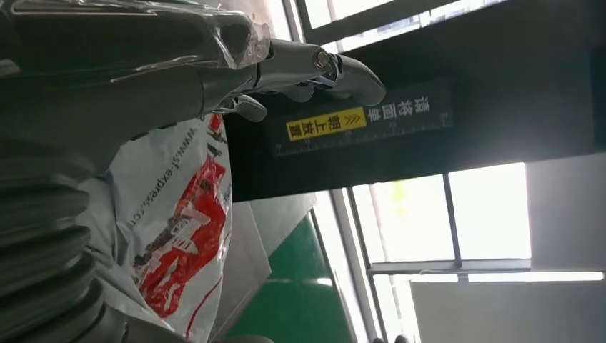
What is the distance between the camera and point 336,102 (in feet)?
1.05
